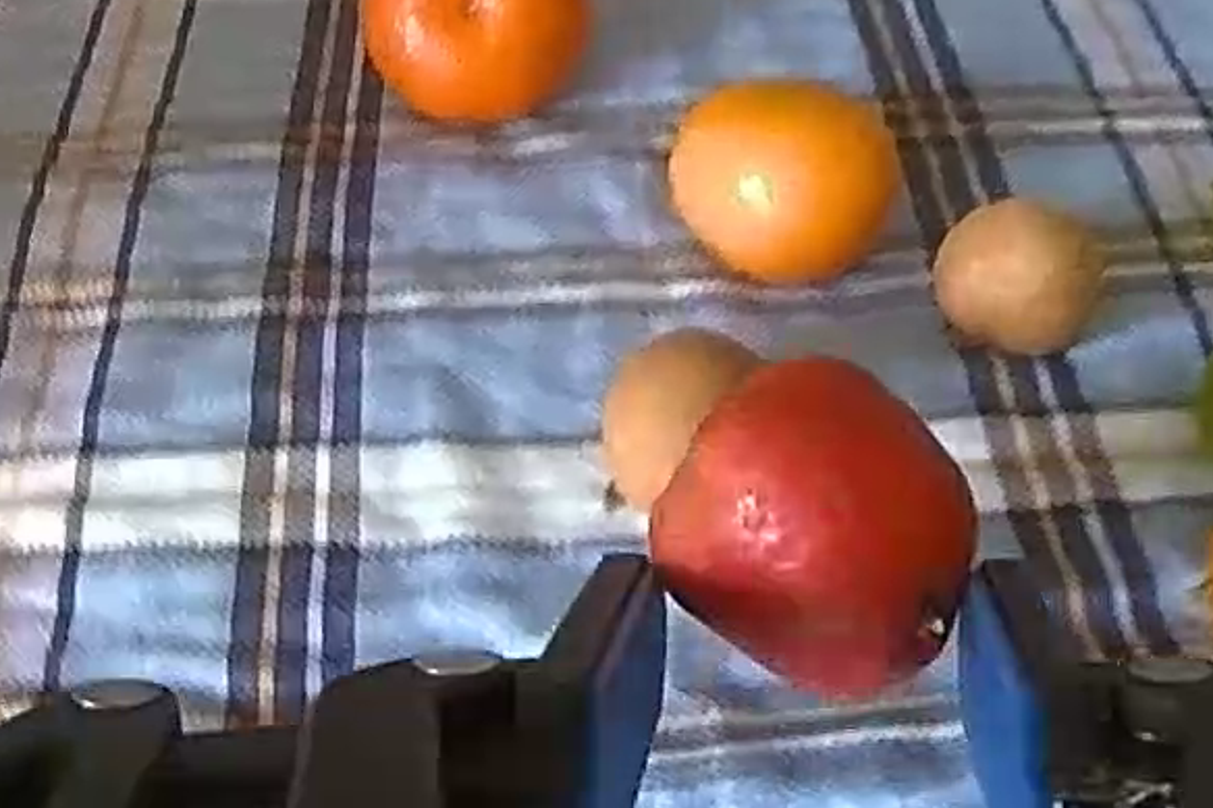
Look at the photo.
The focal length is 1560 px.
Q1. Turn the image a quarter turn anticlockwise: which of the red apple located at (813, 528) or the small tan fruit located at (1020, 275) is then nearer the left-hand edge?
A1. the small tan fruit

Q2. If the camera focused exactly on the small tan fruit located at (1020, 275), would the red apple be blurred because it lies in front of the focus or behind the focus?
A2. in front of the focus

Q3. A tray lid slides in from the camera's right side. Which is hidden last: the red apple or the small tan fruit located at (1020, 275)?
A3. the red apple

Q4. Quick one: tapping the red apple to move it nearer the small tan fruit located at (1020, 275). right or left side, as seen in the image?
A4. left

